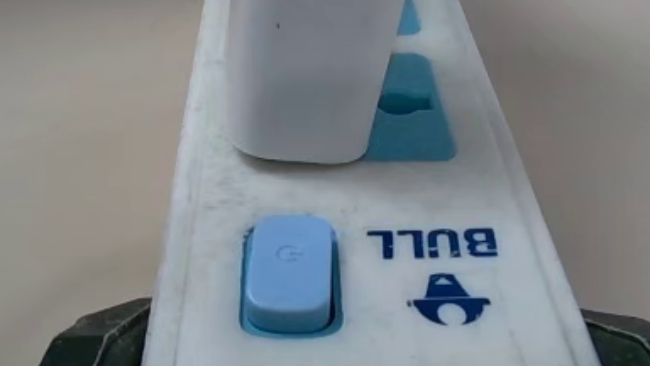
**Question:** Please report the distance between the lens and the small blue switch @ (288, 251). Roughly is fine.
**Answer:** approx. 8 cm

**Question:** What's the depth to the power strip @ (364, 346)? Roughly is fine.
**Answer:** approx. 8 cm

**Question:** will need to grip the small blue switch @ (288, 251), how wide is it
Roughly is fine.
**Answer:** approx. 1 cm

